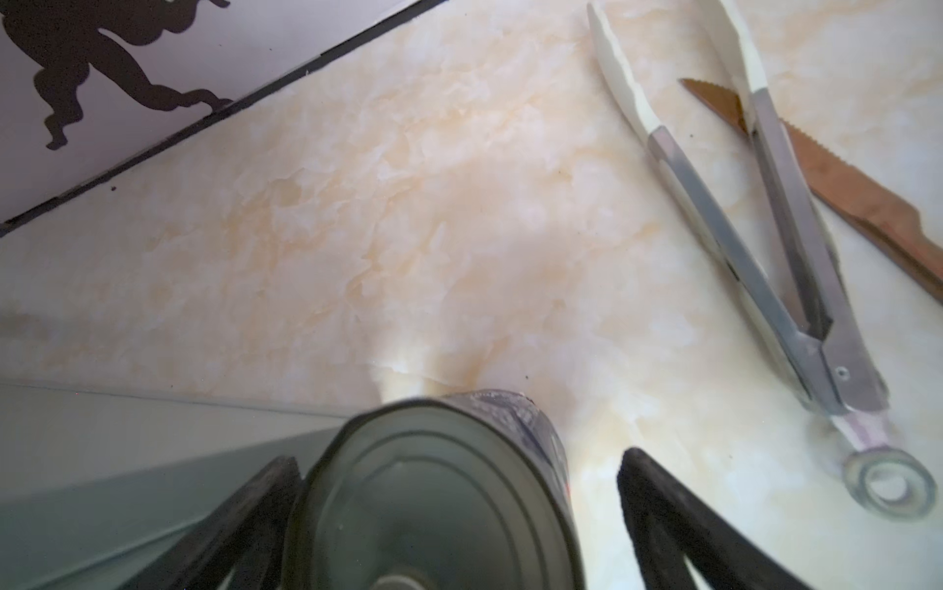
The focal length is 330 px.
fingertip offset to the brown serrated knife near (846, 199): 18.5 cm right, 4.9 cm up, 9.1 cm forward
